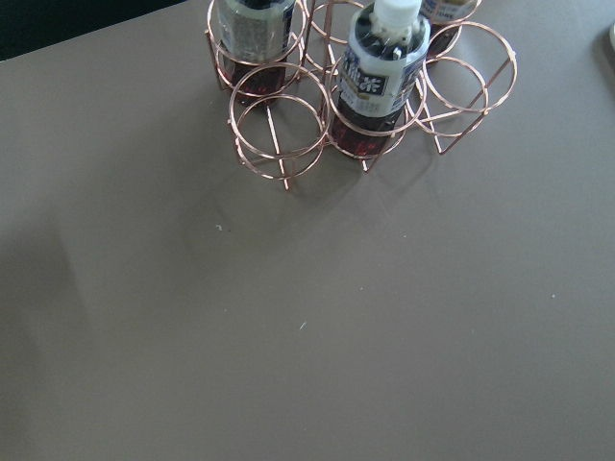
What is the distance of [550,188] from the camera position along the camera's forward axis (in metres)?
0.50

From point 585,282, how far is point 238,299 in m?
0.37

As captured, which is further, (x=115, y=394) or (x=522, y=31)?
(x=522, y=31)

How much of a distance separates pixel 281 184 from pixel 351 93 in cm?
13.4

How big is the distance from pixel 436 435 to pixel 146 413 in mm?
291

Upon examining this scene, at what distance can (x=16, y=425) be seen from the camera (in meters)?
0.43

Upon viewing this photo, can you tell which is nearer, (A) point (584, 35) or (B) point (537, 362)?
(B) point (537, 362)

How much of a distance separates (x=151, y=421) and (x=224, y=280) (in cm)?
15.4

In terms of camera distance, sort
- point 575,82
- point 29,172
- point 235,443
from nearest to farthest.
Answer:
point 235,443 < point 29,172 < point 575,82

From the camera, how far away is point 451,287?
47.5cm

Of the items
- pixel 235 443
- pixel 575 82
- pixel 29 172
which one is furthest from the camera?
pixel 575 82

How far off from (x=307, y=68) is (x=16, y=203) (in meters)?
0.34

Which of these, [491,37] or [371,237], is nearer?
[371,237]

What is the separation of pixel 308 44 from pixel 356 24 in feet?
0.59

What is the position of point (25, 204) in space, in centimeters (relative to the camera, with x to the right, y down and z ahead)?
(-29.6, -3.1, 46.7)

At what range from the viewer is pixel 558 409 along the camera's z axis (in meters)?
0.46

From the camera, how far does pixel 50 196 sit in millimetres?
470

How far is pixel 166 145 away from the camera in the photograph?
0.48m

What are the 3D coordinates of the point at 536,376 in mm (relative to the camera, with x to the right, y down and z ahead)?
(238, 149, 464)

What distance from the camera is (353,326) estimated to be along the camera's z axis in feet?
1.52

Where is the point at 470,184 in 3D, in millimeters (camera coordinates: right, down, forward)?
(179, -53, 494)

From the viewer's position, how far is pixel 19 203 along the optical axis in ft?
1.53

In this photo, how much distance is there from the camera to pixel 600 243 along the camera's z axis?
49.0cm
